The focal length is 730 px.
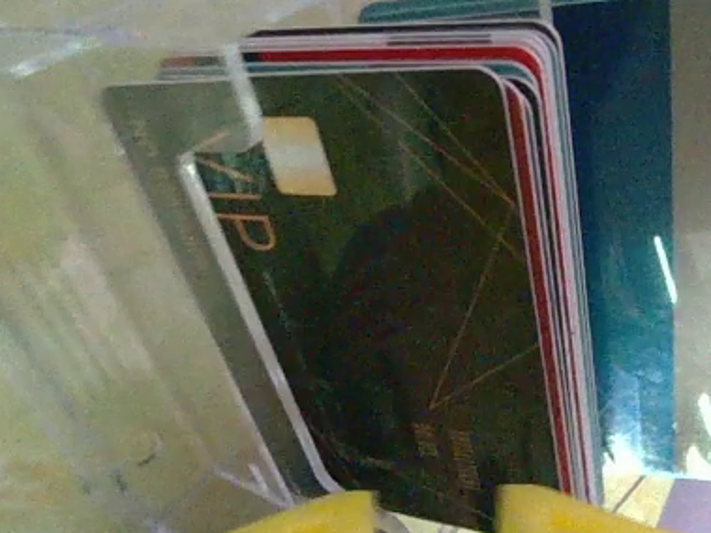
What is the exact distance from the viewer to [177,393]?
5.97 inches

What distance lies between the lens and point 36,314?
0.417 ft

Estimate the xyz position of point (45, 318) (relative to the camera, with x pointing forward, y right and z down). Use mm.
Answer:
(128, -52, 9)

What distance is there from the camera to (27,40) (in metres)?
0.113

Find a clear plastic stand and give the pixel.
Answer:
(45, 160)

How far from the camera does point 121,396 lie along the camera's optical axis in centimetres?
14.3

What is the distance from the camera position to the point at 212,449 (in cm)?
16.2

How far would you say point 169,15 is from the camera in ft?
0.412

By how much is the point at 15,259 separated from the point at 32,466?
0.127ft

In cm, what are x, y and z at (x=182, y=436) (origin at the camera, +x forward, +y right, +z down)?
(15.6, -3.5, 3.5)

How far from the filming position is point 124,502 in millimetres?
151

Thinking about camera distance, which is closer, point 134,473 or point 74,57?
point 74,57

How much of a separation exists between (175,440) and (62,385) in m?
0.029

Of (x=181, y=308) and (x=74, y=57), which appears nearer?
(x=74, y=57)

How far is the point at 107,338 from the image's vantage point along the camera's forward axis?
0.451 feet
